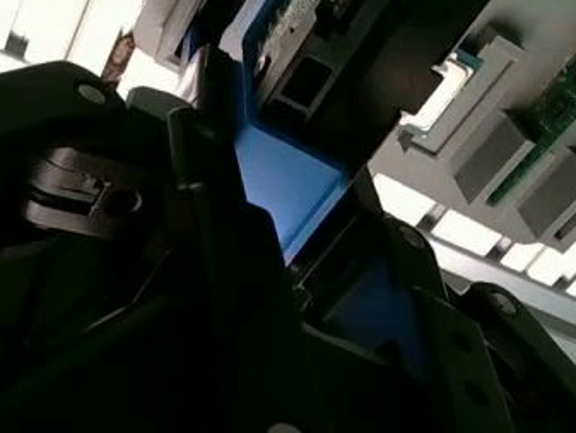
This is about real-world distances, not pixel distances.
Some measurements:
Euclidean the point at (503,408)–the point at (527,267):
0.270 m
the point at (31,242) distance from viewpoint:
0.101 m
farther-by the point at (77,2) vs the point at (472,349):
0.154 m
